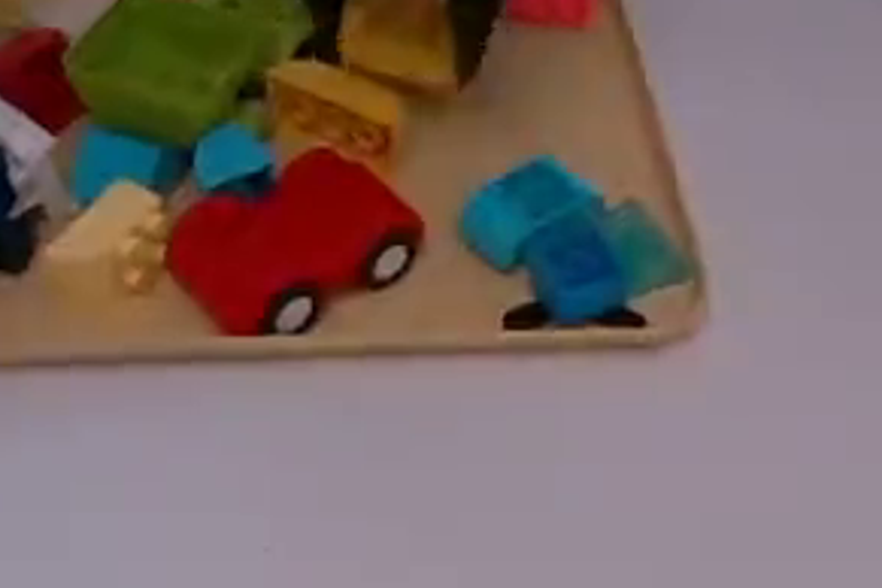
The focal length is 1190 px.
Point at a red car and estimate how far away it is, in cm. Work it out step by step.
Location: (262, 262)
Edges: (194, 297), (388, 191)
Apparent size = sqrt((388 - 194)^2 + (297 - 191)^2) = 221 px
True size: about 9.0 cm
Distance = focal length * true size / apparent size = 1190 * 9.0 / 221 = 48.5 cm
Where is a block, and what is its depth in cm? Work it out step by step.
Location: (504, 210)
Edges: (473, 246), (570, 173)
Apparent size = sqrt((570 - 473)^2 + (246 - 173)^2) = 121 px
True size: about 5.5 cm
Distance = focal length * true size / apparent size = 1190 * 5.5 / 121 = 54.1 cm
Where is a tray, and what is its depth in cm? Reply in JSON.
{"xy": [565, 95], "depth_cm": 59.5}
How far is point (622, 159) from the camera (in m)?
0.572
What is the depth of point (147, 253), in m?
0.464
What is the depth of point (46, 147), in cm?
46.1
